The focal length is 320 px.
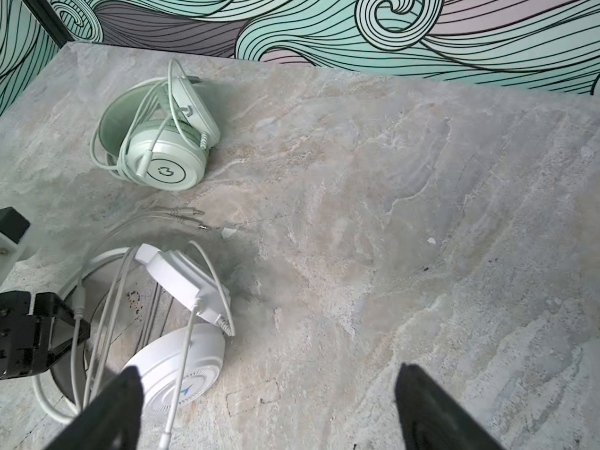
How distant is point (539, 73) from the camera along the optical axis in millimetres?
468

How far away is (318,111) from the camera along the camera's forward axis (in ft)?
1.610

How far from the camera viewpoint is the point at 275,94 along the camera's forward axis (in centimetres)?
51.6

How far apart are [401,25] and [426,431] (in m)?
0.509

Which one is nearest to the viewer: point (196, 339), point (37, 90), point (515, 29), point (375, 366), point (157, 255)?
point (196, 339)

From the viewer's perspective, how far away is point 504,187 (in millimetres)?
411

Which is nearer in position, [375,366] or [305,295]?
[375,366]

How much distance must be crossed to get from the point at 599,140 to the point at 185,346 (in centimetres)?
52.7

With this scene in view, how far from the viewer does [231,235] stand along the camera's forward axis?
414mm

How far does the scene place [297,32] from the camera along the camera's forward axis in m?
0.517

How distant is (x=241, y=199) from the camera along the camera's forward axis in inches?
17.18

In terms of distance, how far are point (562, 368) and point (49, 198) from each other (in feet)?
2.215

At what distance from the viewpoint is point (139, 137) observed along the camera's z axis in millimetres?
371

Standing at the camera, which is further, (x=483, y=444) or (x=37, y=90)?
(x=37, y=90)

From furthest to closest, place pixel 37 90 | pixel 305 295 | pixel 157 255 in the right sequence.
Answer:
pixel 37 90 > pixel 305 295 > pixel 157 255

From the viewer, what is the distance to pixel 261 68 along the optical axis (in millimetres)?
547

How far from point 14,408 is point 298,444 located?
0.324 m

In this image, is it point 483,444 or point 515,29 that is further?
point 515,29

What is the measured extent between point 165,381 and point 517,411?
12.15 inches

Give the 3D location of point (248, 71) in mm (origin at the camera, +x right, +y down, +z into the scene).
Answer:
(-94, -259, 547)

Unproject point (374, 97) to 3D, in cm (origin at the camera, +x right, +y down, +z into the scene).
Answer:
(11.2, -18.5, 49.2)

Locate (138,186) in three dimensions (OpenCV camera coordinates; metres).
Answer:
(-0.248, -0.055, 0.462)

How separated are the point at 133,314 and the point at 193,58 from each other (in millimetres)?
451
